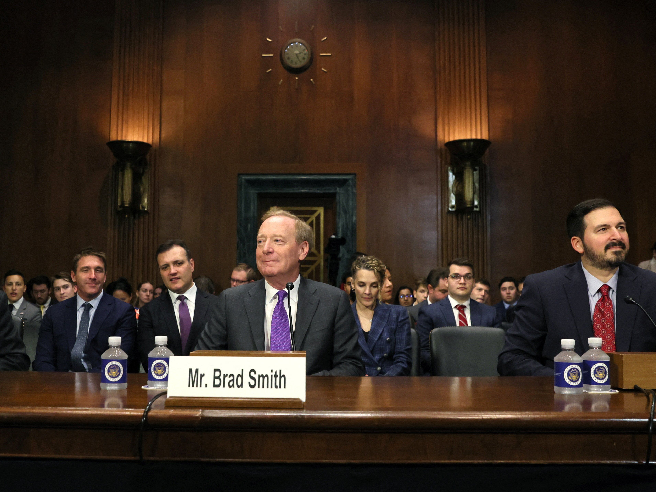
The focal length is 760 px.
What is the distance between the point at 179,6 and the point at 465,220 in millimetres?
3689

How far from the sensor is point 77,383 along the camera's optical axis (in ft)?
6.39

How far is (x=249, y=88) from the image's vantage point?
7.78m

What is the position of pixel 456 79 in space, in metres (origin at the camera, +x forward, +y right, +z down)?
(7.68, 1.29, -1.68)

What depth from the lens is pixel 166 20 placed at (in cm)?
778

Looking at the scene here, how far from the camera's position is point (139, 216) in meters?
7.67

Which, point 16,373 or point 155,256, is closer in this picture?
point 16,373

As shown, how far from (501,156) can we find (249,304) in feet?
18.1

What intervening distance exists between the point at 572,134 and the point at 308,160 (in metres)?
2.67

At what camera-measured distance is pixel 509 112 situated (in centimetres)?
777

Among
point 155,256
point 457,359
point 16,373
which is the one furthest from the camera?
point 155,256

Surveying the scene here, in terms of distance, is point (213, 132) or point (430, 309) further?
point (213, 132)

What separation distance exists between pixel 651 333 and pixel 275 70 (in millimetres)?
5794

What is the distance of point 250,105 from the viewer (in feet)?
25.5

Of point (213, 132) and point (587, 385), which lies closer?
point (587, 385)

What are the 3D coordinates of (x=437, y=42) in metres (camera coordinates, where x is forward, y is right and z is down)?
(7.74, 1.11, -2.07)

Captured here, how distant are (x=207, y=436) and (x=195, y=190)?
6421 millimetres

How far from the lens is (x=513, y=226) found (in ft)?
25.4

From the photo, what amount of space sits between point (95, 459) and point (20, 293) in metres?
5.71

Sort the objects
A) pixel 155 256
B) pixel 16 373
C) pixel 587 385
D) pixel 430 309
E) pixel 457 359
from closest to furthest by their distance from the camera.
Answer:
pixel 587 385 → pixel 16 373 → pixel 457 359 → pixel 430 309 → pixel 155 256

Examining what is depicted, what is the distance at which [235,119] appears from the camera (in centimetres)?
775

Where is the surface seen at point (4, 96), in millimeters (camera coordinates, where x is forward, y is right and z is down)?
(7792, -3434, -1588)

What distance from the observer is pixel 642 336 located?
8.72 feet
